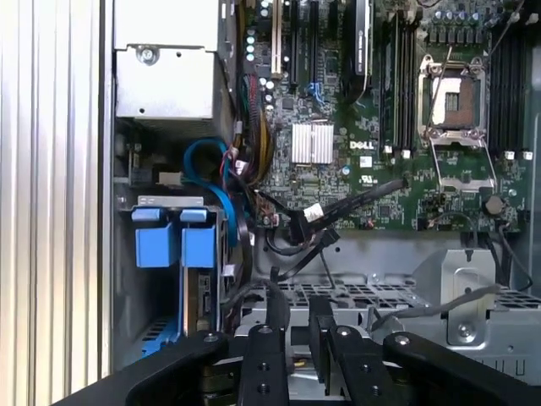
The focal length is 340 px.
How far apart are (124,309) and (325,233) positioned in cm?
20.2

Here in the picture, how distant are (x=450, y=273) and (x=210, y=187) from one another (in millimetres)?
219

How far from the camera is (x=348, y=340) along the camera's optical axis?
0.11 meters

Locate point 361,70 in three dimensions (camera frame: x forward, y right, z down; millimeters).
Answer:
(287, 78, -117)

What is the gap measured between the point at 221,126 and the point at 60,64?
0.24 metres

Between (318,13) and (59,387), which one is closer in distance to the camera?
(318,13)

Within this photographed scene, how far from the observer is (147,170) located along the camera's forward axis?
23.7cm

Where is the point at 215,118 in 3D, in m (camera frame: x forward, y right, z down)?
(0.223, -0.037, -0.058)

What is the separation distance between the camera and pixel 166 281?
0.34 metres

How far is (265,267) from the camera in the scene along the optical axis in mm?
374

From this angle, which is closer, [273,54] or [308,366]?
[308,366]

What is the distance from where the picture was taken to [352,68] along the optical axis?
297mm

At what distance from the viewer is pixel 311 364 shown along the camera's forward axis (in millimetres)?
269

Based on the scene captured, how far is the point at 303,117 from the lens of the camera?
1.173 feet

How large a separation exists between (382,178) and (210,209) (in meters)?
0.21

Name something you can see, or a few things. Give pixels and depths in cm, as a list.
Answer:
- perforated drive cage [363,296]: 32.5 cm

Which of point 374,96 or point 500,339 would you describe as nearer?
point 500,339

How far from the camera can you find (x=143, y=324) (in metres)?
0.28
